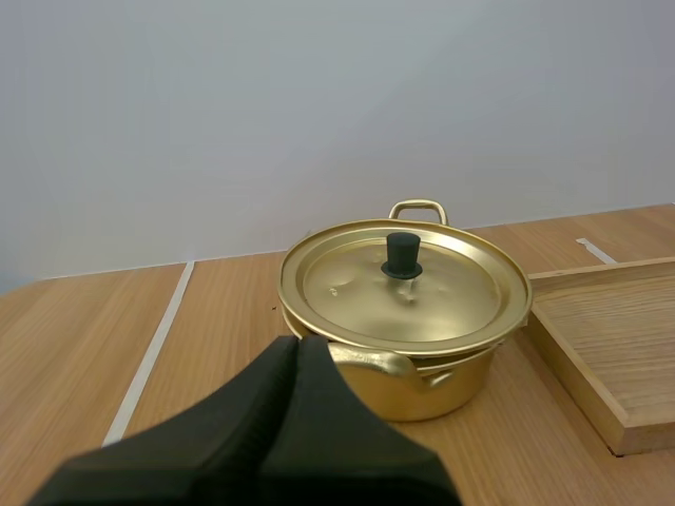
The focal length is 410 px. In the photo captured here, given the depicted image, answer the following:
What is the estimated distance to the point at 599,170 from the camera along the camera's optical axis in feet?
1.591

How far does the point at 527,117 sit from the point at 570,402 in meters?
0.307

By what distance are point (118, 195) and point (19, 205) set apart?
0.106 m

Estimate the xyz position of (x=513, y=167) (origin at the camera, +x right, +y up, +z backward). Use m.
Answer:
(0.194, 0.098, -0.473)

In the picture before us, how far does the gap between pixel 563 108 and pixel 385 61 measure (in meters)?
0.205

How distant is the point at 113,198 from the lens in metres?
0.448

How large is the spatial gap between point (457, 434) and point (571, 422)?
0.073 meters

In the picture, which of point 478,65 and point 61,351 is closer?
point 61,351

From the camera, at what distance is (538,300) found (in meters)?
0.355

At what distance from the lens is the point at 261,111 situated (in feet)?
1.365

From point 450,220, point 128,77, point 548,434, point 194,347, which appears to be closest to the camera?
point 548,434

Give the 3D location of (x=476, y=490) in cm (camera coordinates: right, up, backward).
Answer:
(7.3, -13.3, -22.6)

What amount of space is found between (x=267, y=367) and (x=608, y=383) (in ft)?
0.876

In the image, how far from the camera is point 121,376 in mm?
331

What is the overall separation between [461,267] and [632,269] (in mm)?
186

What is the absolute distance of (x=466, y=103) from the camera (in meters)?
0.432

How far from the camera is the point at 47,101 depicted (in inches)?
15.37

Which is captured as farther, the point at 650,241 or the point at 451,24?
the point at 650,241

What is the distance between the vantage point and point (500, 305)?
0.259m

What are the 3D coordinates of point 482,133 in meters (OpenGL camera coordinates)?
(0.151, 0.131, -0.450)

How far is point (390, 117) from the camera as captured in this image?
1.415ft

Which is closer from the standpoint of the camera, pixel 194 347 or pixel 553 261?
pixel 194 347

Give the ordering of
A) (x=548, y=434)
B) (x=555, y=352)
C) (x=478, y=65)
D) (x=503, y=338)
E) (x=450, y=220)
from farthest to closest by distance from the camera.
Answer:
(x=450, y=220) → (x=478, y=65) → (x=555, y=352) → (x=548, y=434) → (x=503, y=338)
